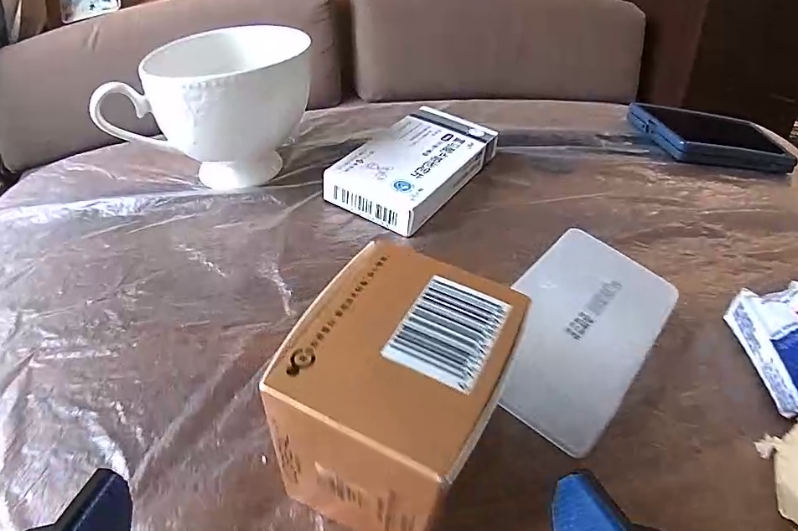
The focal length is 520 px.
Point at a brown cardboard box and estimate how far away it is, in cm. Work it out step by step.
Location: (394, 390)
Endpoints: (290, 330), (483, 431)
Apparent size = √((483 − 290)² + (431 − 330)²) = 218 px
True size ≈ 4.9 cm
Depth = focal length × true size ÷ apparent size = 520 × 4.9 ÷ 218 = 11.7 cm
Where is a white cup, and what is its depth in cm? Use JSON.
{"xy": [222, 101], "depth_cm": 20.5}
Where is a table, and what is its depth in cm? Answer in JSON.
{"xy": [176, 336], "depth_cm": 19.5}
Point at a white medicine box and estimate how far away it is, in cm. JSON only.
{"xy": [411, 177], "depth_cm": 23.5}
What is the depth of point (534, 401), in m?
0.156
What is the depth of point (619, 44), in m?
1.219
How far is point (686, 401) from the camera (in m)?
0.167
